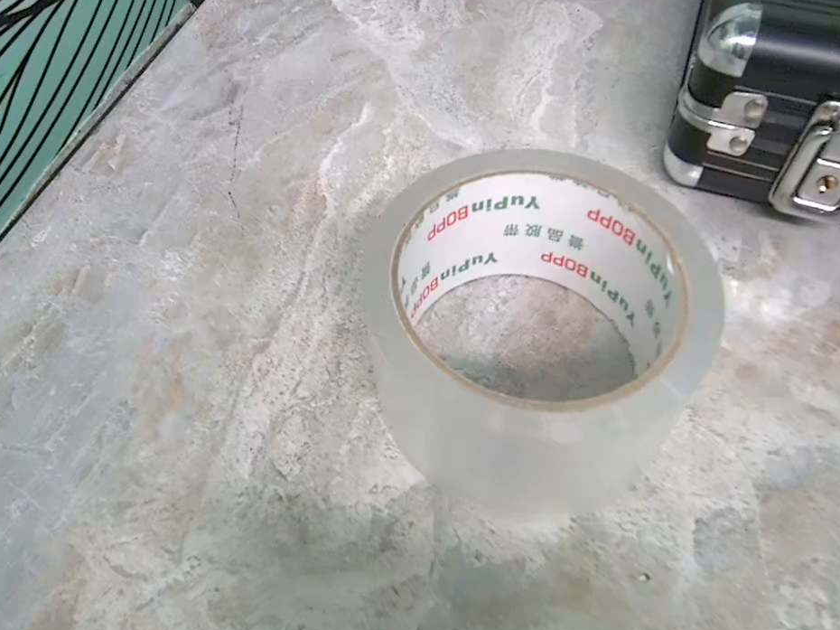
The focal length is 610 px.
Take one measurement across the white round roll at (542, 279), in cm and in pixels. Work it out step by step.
True size ≈ 10.2 cm
Edges: (542, 151), (542, 511)
Size in pixels = 511 - 151 = 360 px
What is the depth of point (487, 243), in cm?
20.9
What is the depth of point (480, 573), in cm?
16.7
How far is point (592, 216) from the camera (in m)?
0.191
